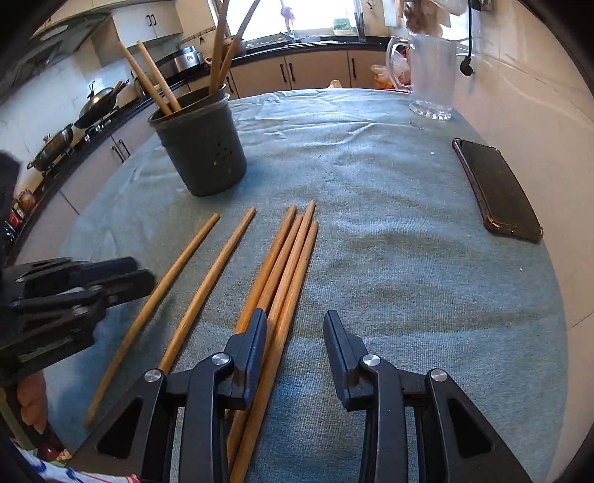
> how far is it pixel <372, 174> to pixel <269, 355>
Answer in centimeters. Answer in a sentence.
Between pixel <372, 174> and pixel <269, 355>, the distance is 18.0 cm.
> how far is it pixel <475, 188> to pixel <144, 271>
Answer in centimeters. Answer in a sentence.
Between pixel <475, 188> and pixel <144, 271>, the distance is 29.5 cm.
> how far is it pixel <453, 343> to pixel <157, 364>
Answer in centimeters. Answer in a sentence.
Between pixel <453, 343> and pixel <157, 364>, the distance is 19.4 cm.
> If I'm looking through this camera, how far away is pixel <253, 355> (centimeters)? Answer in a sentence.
Measured from the camera, pixel <253, 355> is 8.2 cm away.
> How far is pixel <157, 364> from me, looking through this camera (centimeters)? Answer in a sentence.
The photo places pixel <157, 364> at a depth of 12.7 cm.
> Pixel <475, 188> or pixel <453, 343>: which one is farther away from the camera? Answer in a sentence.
Between pixel <475, 188> and pixel <453, 343>, the one lying at greater depth is pixel <475, 188>.
